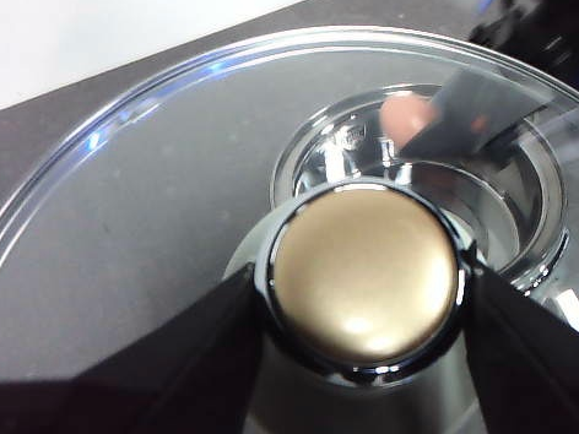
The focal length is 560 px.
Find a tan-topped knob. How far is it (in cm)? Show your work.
Pixel: (366, 264)
Edges: (274, 276), (456, 276)
Size in pixels = 456 − 274 = 182 px
True size ≈ 3.5 cm
Distance = focal length × true size / size in pixels = 560 × 3.5 / 182 = 10.8 cm
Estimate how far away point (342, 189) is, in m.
0.118
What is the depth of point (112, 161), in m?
0.199
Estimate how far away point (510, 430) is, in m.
0.096
